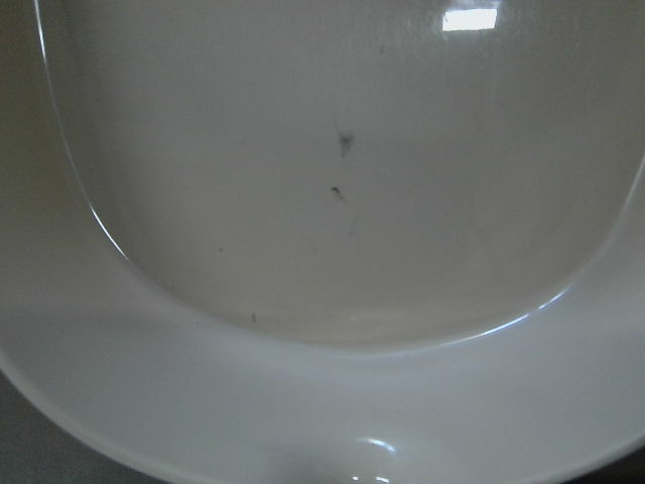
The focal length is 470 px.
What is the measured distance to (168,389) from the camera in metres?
0.133

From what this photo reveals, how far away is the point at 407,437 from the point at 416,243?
0.178ft

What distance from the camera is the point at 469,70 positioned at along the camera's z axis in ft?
0.424

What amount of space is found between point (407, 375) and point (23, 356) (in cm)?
10.7

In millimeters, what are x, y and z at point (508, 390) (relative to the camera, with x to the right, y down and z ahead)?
(52, 41, 131)

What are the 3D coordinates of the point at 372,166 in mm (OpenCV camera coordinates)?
(14, -22, 135)

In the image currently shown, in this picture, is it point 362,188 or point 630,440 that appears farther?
point 362,188

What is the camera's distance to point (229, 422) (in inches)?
4.98

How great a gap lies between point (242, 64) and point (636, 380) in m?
0.135

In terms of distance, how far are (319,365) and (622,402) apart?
81 mm

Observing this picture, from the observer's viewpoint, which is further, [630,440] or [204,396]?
[204,396]

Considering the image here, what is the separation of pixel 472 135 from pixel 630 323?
72 millimetres

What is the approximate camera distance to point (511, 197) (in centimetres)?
14.2

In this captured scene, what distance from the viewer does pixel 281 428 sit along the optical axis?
0.126m

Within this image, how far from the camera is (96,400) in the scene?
0.125 meters

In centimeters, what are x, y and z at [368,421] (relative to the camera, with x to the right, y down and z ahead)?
(1.2, 4.8, 12.8)

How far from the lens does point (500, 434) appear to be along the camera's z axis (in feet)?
0.391

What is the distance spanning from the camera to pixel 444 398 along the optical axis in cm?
13.2

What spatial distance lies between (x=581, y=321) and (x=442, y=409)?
5.2cm

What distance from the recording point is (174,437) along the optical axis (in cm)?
12.1
